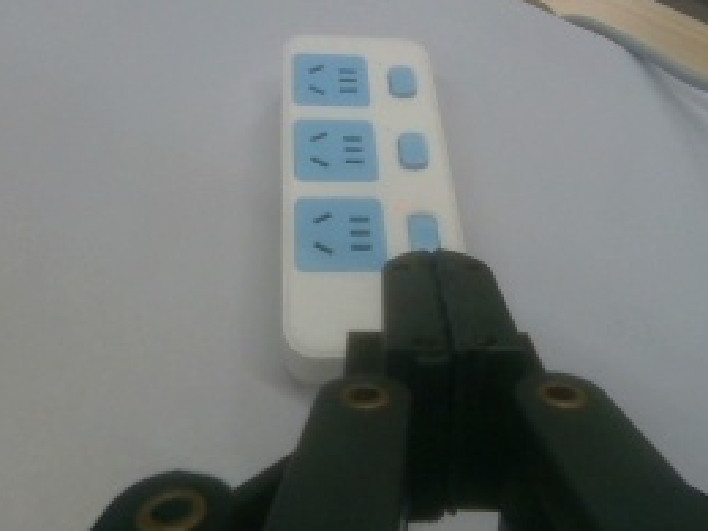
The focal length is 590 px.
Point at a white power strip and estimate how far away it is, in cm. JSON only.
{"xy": [368, 186], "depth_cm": 23.9}
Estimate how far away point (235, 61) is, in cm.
30.9
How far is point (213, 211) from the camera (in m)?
0.26
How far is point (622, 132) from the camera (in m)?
0.32
